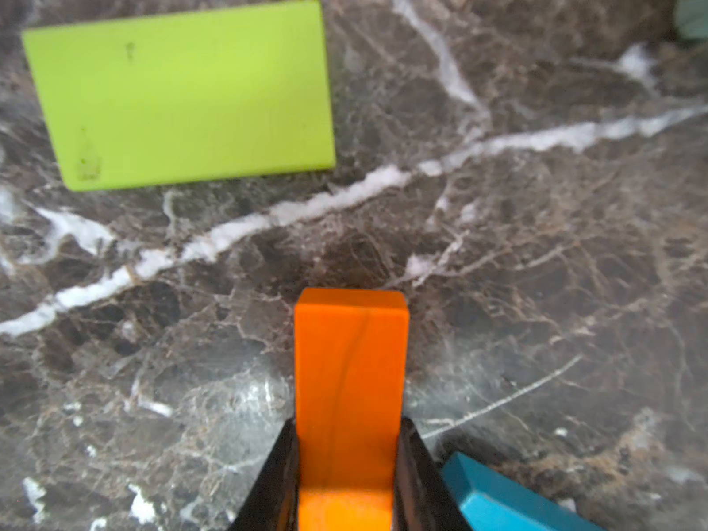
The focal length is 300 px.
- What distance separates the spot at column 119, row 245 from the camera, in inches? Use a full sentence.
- In this image, the depth of the spot at column 119, row 245 is roughly 3.2 inches.
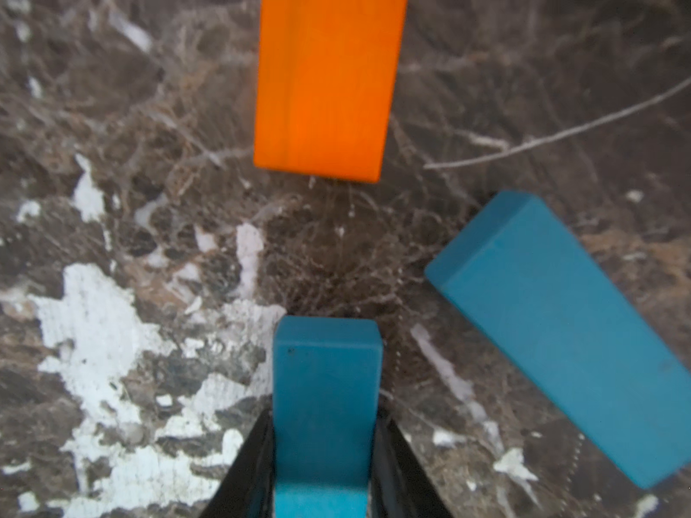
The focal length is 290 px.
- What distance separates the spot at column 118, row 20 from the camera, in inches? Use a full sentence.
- In this image, the depth of the spot at column 118, row 20 is roughly 2.6 inches.
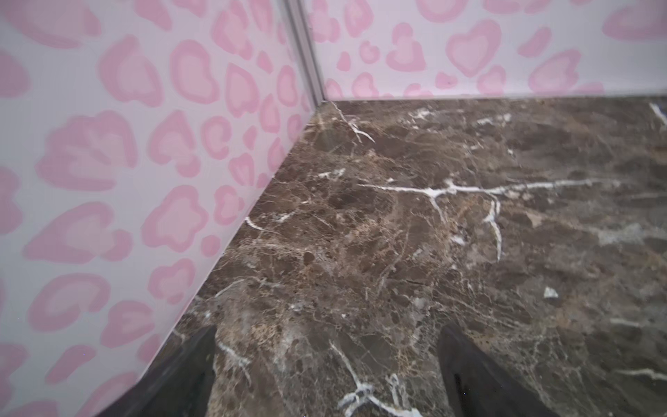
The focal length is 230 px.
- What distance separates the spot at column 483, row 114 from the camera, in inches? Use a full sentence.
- In this image, the depth of the spot at column 483, row 114 is roughly 14.6 inches.
